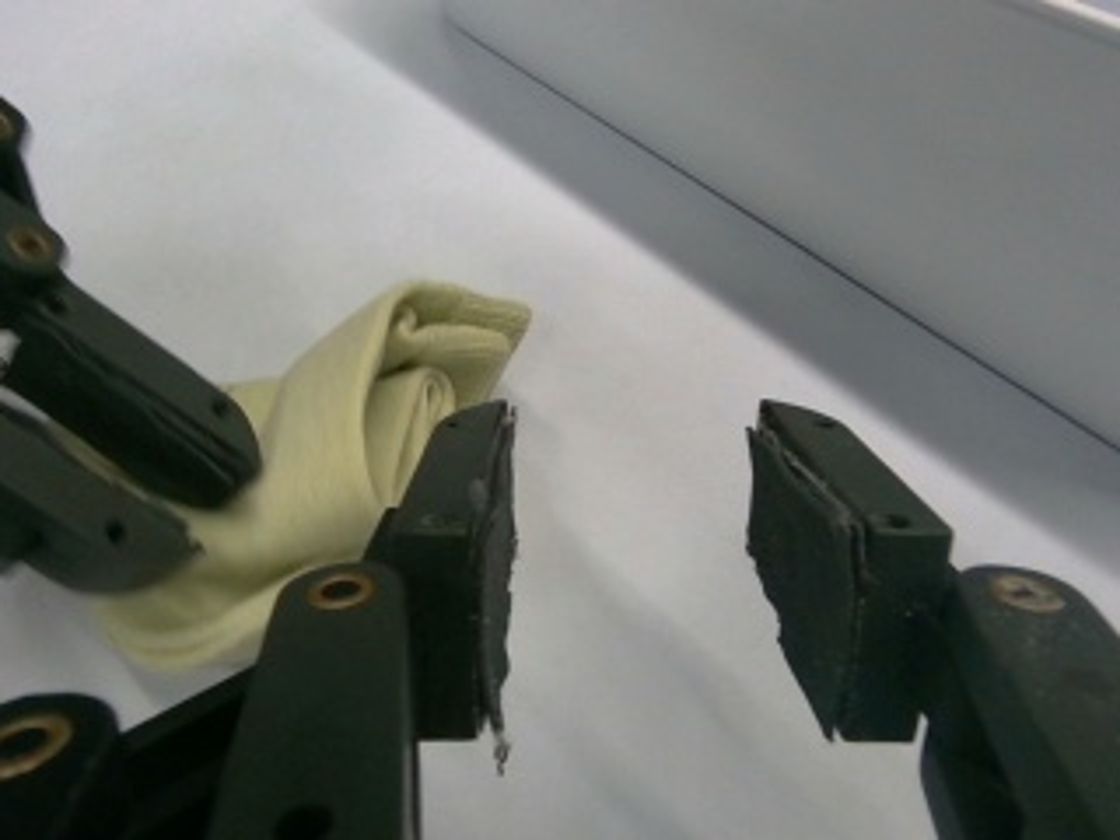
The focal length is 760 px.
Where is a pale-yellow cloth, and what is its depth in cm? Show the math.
Pixel: (407, 362)
Endpoints: (145, 664), (445, 285)
Size in the image = √((445 − 145)² + (664 − 285)²) = 483 px
True size ≈ 8.1 cm
Distance = focal length × true size ÷ size in the image = 760 × 8.1 ÷ 483 = 12.7 cm
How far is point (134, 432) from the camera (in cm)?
12.5
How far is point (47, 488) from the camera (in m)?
0.10
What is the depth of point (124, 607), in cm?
13.3
